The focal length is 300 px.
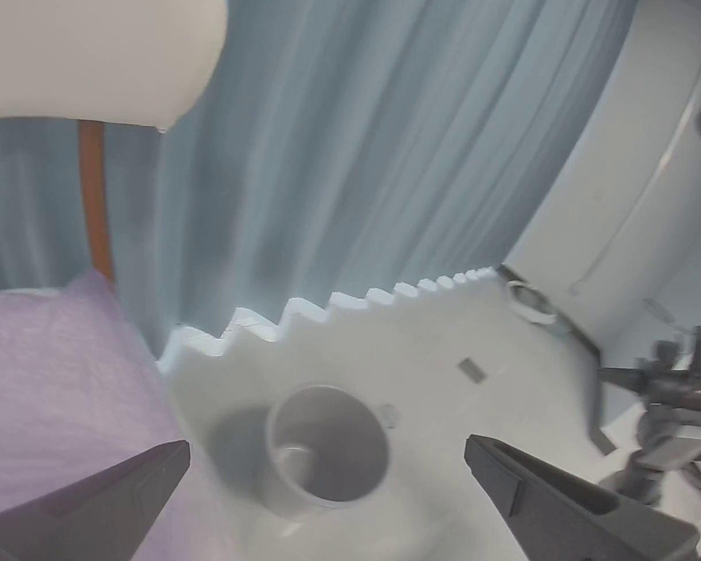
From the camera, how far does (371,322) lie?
1.178 m

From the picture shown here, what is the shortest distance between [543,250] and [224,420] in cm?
233.7

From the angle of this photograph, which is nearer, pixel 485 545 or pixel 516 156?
pixel 485 545

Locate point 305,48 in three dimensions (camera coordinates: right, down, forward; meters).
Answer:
(-0.078, -0.460, 0.500)

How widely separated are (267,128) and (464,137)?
0.700m

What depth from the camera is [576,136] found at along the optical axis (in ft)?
5.362

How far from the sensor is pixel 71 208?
0.379 metres

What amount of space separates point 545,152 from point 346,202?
1322mm

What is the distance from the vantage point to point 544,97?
1.031m

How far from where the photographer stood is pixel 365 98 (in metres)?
0.624

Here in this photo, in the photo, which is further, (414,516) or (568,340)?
(568,340)

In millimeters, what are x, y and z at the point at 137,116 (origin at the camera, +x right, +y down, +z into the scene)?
(-161, -131, 180)

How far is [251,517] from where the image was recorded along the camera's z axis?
0.470m

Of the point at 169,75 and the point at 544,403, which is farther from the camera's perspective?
the point at 544,403

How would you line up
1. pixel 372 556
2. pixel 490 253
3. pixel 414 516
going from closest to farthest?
pixel 372 556
pixel 414 516
pixel 490 253

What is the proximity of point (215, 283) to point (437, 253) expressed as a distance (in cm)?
102.2

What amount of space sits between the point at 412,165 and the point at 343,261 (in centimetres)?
36.5

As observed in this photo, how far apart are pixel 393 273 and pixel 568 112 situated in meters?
1.359

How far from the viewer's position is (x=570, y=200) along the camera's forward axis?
1.858 metres

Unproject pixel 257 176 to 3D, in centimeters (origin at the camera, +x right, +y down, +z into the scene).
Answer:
(-17.4, -20.0, 53.6)

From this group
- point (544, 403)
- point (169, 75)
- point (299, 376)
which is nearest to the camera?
point (169, 75)

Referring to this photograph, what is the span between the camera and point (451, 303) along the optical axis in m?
1.577

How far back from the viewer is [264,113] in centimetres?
46.7
